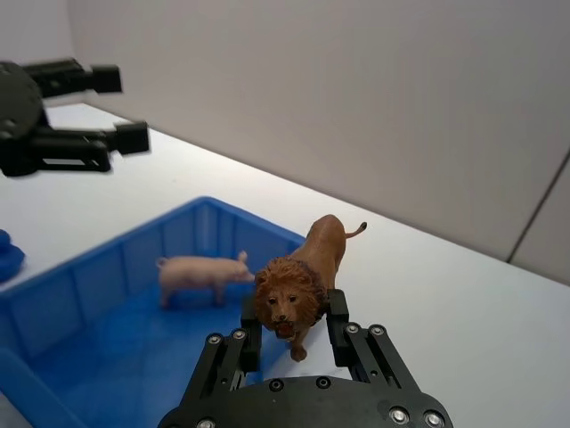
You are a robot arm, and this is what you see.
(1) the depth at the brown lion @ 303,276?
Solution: approximately 6.3 inches
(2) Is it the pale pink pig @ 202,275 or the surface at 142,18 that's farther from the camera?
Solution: the surface at 142,18
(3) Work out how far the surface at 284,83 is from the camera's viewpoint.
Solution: approximately 21.9 inches
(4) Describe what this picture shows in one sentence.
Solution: A black robot gripper holds a toy lion beside a blue bin containing a toy pig on a white table, with another black gripper visible at the upper left.
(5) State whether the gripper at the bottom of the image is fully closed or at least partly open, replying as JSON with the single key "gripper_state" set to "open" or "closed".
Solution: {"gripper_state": "open"}
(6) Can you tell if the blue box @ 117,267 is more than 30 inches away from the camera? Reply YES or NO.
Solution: NO
